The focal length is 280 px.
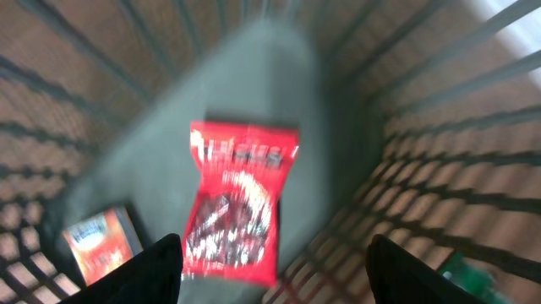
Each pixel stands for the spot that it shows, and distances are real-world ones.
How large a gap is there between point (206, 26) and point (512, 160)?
26.8 centimetres

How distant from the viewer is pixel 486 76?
0.667 ft

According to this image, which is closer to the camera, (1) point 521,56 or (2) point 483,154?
(1) point 521,56

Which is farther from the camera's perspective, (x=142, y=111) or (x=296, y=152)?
(x=296, y=152)

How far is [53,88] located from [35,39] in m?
0.04

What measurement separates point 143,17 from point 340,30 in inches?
7.26

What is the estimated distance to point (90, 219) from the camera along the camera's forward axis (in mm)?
303

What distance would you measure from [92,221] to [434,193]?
34.5 centimetres

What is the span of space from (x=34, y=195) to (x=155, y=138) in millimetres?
122

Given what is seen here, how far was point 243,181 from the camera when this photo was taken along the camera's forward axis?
0.33 m

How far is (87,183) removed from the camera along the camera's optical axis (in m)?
0.30

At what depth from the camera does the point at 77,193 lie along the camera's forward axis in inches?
11.54

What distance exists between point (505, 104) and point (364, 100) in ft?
0.48

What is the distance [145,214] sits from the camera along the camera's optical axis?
31.4 cm

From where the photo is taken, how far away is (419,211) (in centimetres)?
22.1

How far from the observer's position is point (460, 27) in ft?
0.64

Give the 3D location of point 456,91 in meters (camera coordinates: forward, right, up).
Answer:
(0.229, 0.155, 0.051)

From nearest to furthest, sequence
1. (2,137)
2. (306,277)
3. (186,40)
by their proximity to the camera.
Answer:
1. (2,137)
2. (186,40)
3. (306,277)

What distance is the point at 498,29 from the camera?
0.18 meters

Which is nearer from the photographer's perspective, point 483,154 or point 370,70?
point 483,154

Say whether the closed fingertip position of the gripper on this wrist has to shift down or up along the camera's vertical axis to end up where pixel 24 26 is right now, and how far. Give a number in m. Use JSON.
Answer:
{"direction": "up", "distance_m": 0.098}

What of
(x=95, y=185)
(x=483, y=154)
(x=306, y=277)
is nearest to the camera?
(x=483, y=154)

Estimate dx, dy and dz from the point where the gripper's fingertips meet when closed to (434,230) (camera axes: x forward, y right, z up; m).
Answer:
(0.100, 0.117, -0.023)

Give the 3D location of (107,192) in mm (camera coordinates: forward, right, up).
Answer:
(308, -186, -45)

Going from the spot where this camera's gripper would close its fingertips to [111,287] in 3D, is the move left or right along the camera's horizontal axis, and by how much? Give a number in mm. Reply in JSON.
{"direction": "left", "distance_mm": 35}

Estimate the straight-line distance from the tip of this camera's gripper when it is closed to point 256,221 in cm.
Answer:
24.1

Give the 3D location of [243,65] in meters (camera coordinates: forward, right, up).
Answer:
(0.350, -0.038, 0.111)
